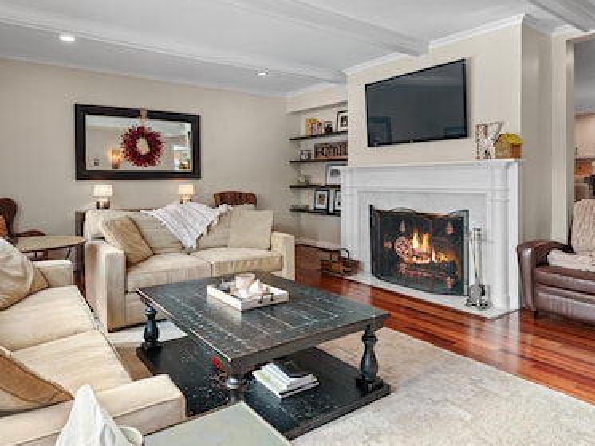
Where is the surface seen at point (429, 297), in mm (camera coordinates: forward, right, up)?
(4124, 1228, -671)

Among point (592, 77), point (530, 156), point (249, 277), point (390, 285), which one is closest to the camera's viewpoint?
point (249, 277)

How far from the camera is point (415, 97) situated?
436 cm

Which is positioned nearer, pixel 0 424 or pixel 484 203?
pixel 0 424

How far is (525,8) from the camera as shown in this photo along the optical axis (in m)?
3.38

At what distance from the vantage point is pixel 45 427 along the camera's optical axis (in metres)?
1.02

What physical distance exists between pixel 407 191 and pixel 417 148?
0.47 metres

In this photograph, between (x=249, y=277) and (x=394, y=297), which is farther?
(x=394, y=297)

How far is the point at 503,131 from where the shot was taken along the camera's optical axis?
12.3ft

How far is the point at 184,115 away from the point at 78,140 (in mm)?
1403

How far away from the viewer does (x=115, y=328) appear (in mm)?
3216

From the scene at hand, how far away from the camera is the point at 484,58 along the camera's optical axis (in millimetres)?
3828

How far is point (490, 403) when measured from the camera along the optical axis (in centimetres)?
223

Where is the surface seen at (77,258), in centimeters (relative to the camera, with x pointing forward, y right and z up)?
(492, -256, -40)

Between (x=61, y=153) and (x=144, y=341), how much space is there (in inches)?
123

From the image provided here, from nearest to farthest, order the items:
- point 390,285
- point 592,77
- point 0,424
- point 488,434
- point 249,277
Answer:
point 0,424, point 488,434, point 249,277, point 390,285, point 592,77

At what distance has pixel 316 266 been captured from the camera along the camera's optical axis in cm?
547

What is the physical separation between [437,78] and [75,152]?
4106 millimetres

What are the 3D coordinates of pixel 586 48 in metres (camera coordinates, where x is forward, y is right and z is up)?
(4.45, 3.00, 1.83)

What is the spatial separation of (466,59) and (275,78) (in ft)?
8.52

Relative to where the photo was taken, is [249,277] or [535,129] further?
[535,129]

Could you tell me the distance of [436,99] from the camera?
418cm

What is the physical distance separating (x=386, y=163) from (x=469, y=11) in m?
1.76
